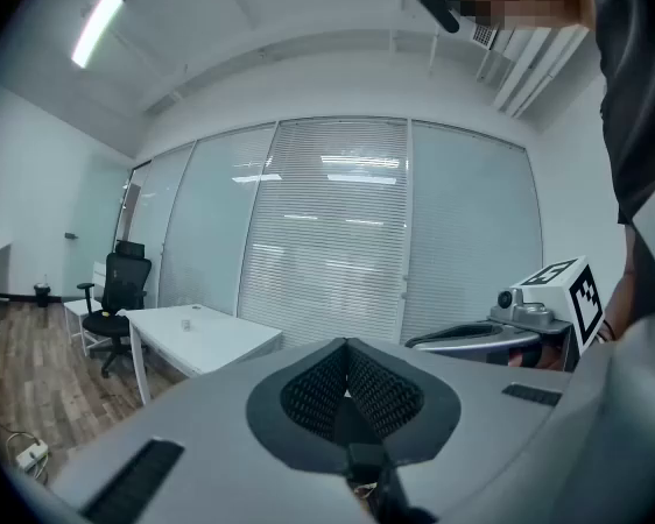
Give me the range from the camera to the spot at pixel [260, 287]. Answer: Depth: 1.159 meters.
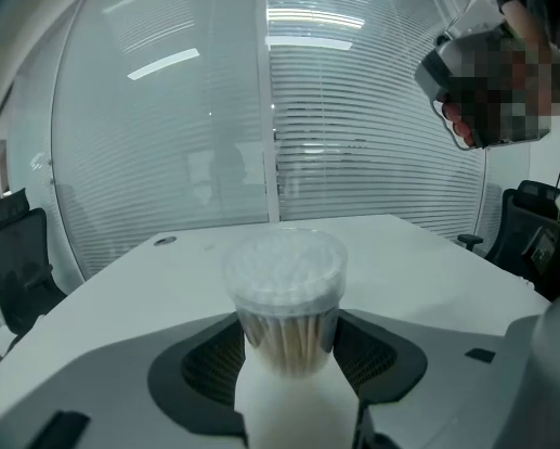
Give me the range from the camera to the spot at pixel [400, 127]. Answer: Depth: 0.439 meters.
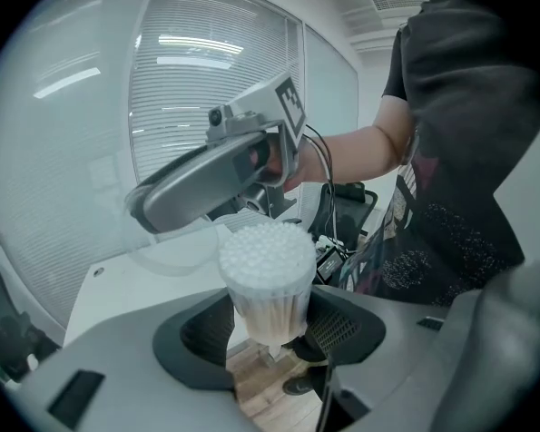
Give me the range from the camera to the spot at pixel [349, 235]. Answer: Depth: 1.044 meters.
